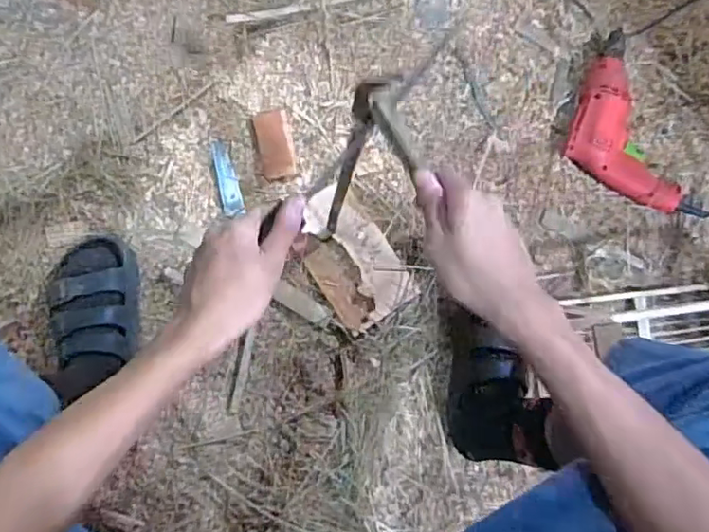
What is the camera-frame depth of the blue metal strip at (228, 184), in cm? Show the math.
Opposite edges: (218, 141), (234, 217)
True span across the line of sight ≈ 11.0 cm
Span in pixels = √((234 − 218)² + (217 − 141)²) = 78 px
Focal length ≈ 590 px
Distance = focal length × true span / span in pixels = 590 × 11.0 / 78 = 83.2 cm
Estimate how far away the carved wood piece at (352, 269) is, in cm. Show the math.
Opposite edges: (309, 199), (389, 316)
True span across the line of sight ≈ 19.9 cm
Span in pixels = √((389 − 309)² + (316 − 199)²) = 142 px
Distance = focal length × true span / span in pixels = 590 × 19.9 / 142 = 82.7 cm
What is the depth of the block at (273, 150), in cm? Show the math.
Opposite edges: (267, 110), (280, 182)
True span across the line of sight ≈ 10.5 cm
Span in pixels = √((280 − 267)² + (182 − 110)²) = 73 px
Distance = focal length × true span / span in pixels = 590 × 10.5 / 73 = 84.9 cm
